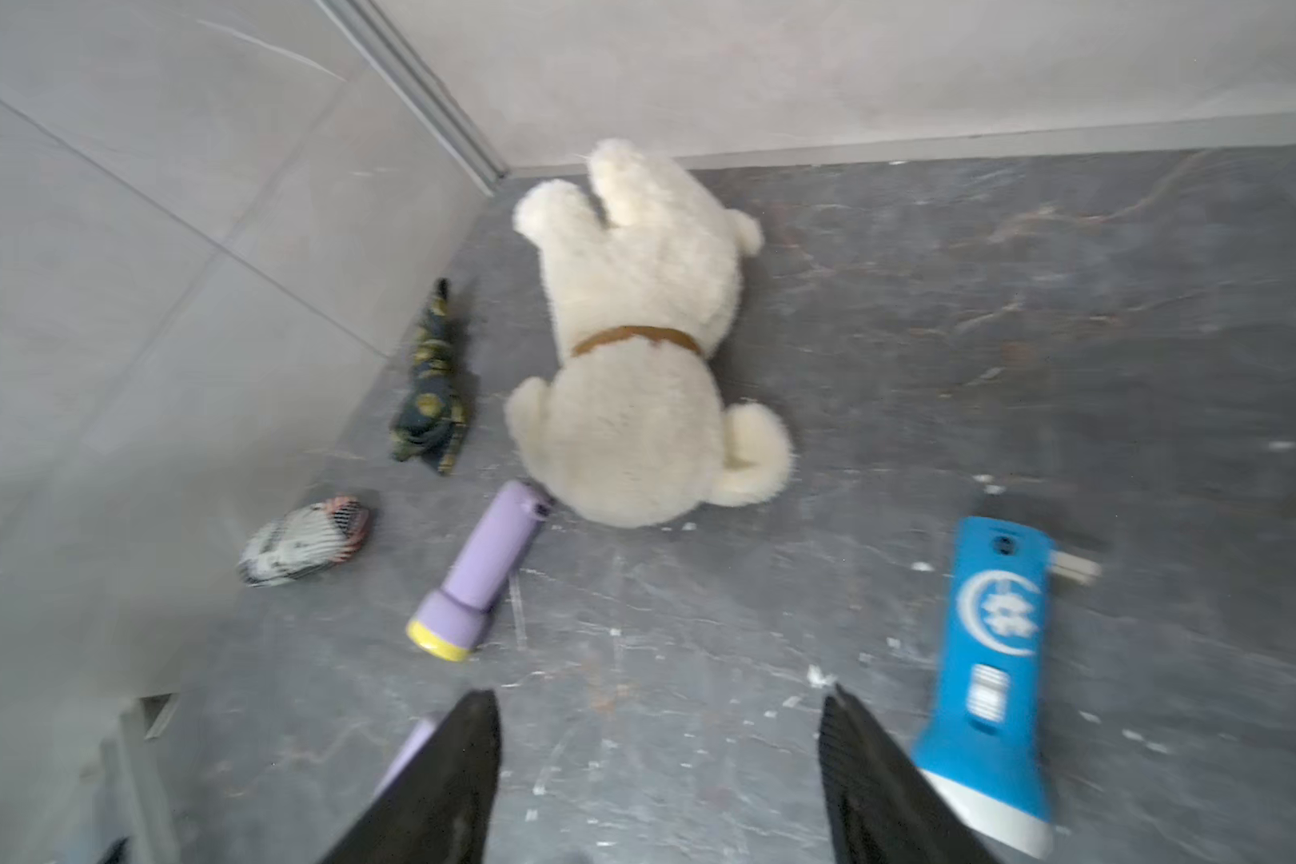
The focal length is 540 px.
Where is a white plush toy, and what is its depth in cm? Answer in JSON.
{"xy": [632, 439], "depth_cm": 29.1}
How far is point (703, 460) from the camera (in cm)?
30.4
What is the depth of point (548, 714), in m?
0.34
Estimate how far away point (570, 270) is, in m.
0.34
